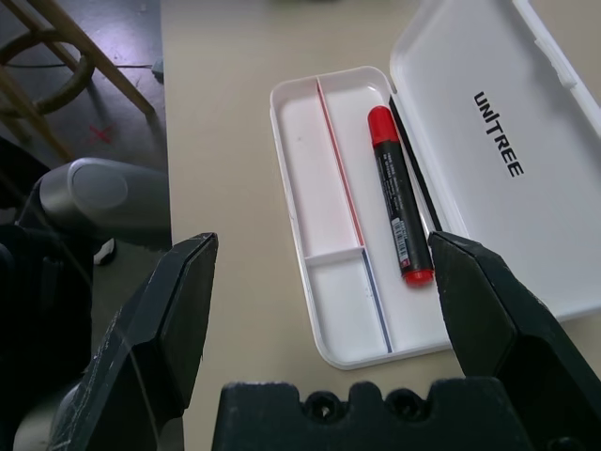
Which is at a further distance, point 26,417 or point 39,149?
point 39,149

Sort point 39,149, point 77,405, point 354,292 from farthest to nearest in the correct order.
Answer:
1. point 39,149
2. point 354,292
3. point 77,405

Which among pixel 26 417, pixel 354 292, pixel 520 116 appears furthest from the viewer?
pixel 26 417

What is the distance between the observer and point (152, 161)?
3.784ft

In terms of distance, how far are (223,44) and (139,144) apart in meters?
0.989

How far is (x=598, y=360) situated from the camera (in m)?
0.196

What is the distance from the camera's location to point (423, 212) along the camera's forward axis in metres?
0.227

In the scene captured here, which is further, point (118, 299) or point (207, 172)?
point (118, 299)

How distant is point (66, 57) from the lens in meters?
1.215

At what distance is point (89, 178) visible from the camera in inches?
15.67

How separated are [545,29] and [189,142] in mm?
224

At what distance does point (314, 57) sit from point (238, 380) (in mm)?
242

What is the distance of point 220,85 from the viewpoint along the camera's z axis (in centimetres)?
29.2

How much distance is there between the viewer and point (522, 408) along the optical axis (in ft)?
0.254

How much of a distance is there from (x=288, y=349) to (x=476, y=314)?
0.462 ft

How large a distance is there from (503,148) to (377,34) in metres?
0.163

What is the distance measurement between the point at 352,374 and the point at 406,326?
0.132 ft

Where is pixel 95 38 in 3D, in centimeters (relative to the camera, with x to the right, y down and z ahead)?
(-76.3, -71.3, 140.4)

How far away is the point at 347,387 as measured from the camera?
0.662ft

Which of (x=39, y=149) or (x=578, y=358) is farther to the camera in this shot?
(x=39, y=149)

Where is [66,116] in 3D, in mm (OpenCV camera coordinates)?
(-787, -372, 1264)

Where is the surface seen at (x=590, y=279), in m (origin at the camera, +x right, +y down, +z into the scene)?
(0.124, 0.023, 0.153)

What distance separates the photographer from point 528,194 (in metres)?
0.178
